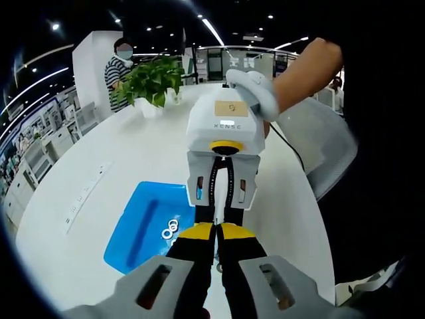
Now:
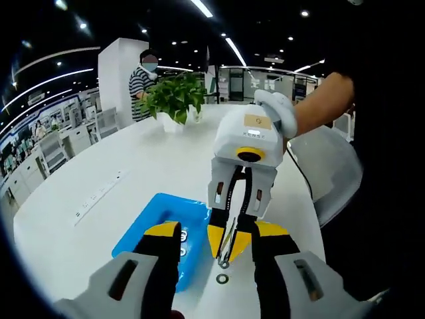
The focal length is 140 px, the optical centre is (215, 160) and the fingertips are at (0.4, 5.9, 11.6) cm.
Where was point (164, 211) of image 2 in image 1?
[151, 200]
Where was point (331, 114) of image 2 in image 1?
[316, 87]
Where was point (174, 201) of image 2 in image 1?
[159, 188]
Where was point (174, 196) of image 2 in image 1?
[159, 183]
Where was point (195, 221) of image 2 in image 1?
[185, 208]
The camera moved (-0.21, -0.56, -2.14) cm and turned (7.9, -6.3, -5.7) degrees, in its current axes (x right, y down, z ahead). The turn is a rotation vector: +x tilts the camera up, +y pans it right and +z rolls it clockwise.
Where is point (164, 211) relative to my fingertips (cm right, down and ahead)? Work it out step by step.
In image 1: (151, 200)
Lens distortion: small
With the camera's turn undone = (151, 200) rotated by (-7.9, 6.3, 5.7) degrees = (162, 214)
Parallax in y = 214 - 211 = 3 px, too small to triangulate
Estimated depth: about 27.3 cm
Right of the camera: about -10.9 cm
Down from the camera: about 10.9 cm
From the fingertips = (right, down, depth) - fingertips = (-10.9, 10.9, 27.3) - (0.4, 5.9, 11.6) = (-11.3, 5.0, 15.7) cm
Between the fingers? no
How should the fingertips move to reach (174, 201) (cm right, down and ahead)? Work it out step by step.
In image 1: (159, 188)
Lens distortion: small
With the camera's turn undone = (159, 188) rotated by (-7.9, 6.3, 5.7) degrees = (171, 202)
Parallax in x = 171 - 174 = -3 px, too small to triangulate
Estimated depth: about 26.3 cm
Right of the camera: about -8.2 cm
Down from the camera: about 8.3 cm
From the fingertips = (right, down, depth) - fingertips = (-8.2, 8.3, 26.3) - (0.4, 5.9, 11.6) = (-8.6, 2.4, 14.7) cm
Between the fingers? no
